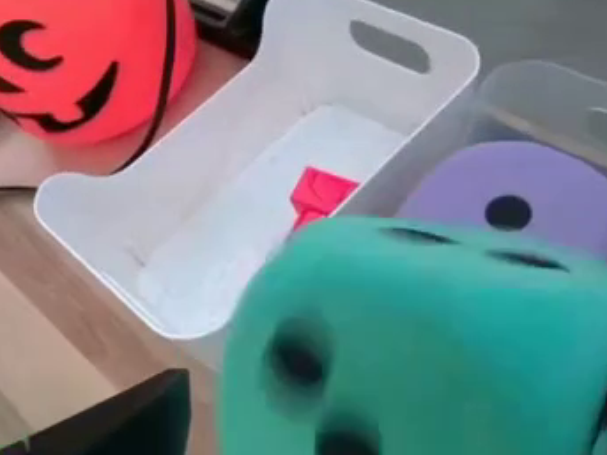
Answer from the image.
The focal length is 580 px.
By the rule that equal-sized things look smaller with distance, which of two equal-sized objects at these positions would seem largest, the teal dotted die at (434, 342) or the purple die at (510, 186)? The teal dotted die.
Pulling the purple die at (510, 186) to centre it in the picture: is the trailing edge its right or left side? Right.
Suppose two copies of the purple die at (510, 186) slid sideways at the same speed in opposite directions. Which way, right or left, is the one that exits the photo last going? Left.
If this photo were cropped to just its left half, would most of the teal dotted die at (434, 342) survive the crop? No.
